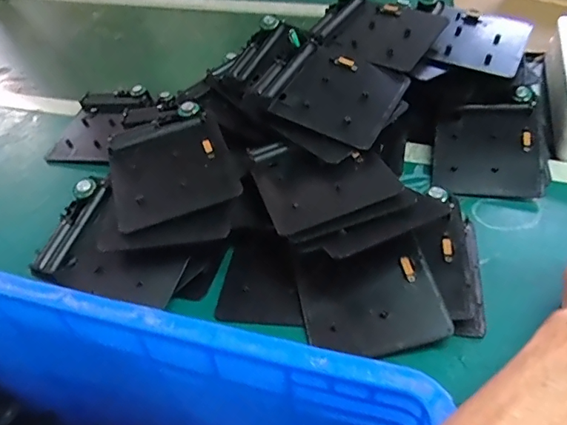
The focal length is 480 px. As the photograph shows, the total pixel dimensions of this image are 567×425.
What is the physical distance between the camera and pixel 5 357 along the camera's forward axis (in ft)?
1.588

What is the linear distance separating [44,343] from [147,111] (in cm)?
29.8

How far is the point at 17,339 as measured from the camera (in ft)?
1.462

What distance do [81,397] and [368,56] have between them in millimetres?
462

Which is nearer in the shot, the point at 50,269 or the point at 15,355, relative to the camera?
the point at 50,269

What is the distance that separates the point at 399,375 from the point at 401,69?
305mm

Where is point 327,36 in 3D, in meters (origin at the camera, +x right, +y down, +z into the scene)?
(0.049, -0.192, 0.515)

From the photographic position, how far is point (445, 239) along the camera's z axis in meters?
0.415

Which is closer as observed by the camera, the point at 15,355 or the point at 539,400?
the point at 539,400

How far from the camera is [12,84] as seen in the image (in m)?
0.811

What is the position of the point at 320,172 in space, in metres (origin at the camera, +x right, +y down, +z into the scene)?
(0.034, -0.036, 0.431)

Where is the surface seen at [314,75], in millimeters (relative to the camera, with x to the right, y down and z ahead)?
(31, -137, 475)

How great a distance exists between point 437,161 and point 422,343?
23.0 cm

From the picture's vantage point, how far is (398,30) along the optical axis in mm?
513

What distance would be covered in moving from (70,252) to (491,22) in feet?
1.654

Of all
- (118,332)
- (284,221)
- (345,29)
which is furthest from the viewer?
(345,29)

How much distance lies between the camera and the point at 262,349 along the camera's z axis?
32.2 centimetres

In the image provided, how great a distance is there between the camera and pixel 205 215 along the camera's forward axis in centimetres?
42.0

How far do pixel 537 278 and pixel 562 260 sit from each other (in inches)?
1.37

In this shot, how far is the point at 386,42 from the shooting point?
19.99 inches

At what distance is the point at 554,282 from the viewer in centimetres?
40.9

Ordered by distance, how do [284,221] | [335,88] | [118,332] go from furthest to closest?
[335,88] > [284,221] > [118,332]

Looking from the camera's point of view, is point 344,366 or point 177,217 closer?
point 344,366
